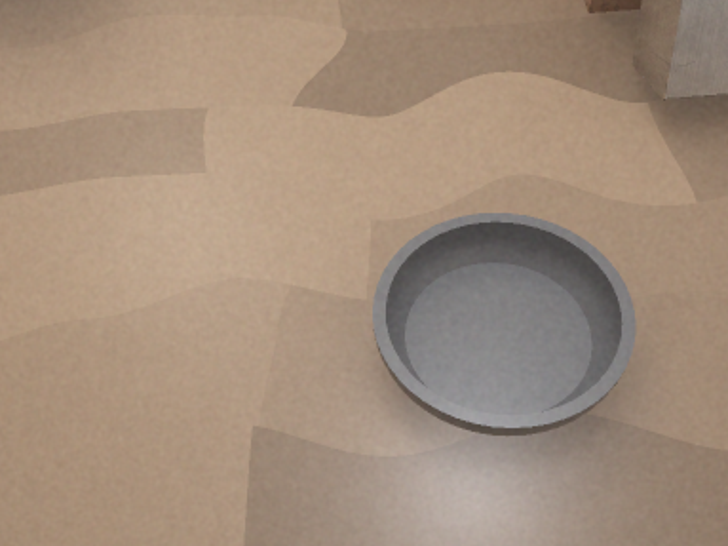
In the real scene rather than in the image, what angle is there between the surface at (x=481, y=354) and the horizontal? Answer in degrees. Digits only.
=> 0
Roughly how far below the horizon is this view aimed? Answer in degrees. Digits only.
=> 53
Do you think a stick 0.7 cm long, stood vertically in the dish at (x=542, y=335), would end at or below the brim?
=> Yes
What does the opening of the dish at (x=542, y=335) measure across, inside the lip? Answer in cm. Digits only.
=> 6.9
